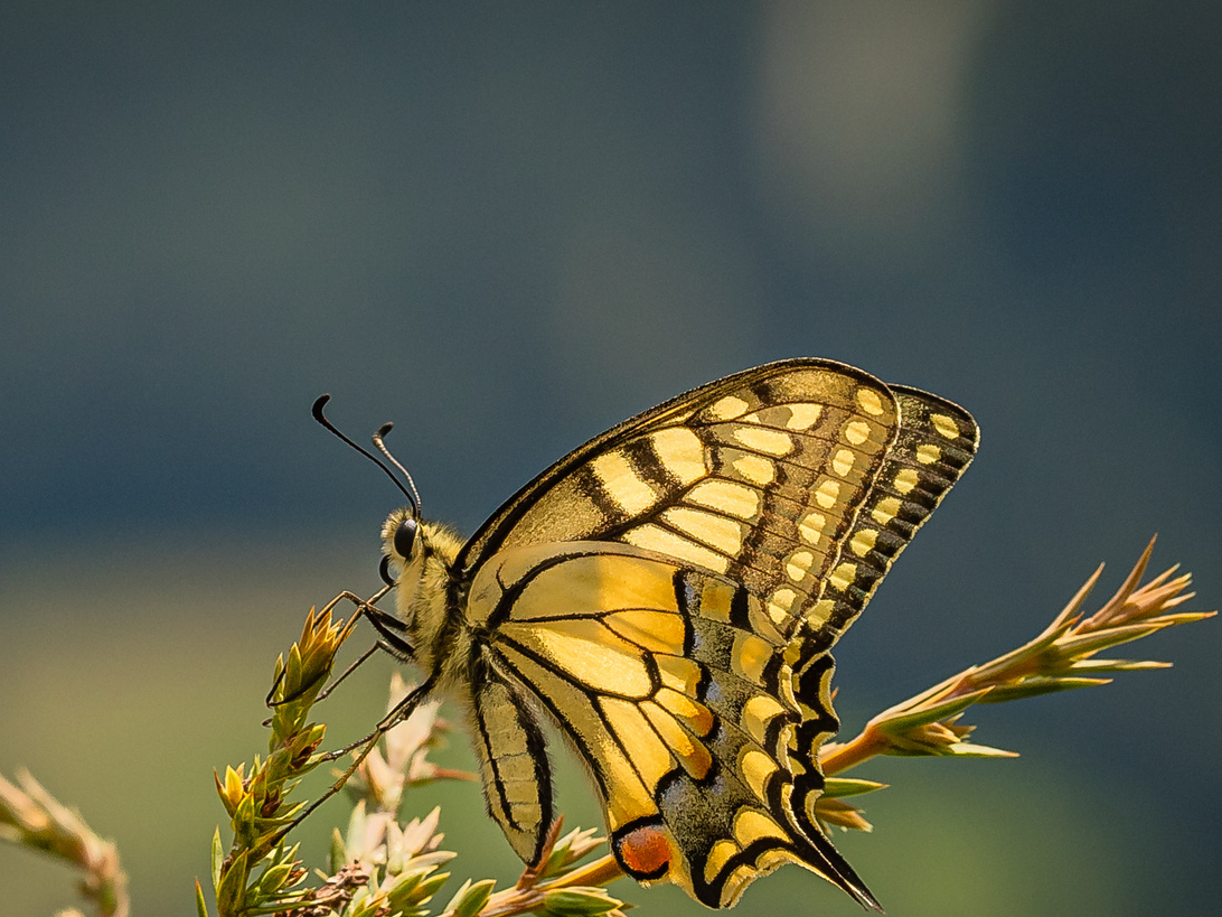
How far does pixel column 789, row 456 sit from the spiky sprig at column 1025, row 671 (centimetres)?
3.8 cm.
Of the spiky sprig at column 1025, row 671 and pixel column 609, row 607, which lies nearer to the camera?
The spiky sprig at column 1025, row 671.
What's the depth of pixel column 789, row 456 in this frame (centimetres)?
13.1 cm.
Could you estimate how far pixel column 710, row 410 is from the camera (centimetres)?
13.3 cm.
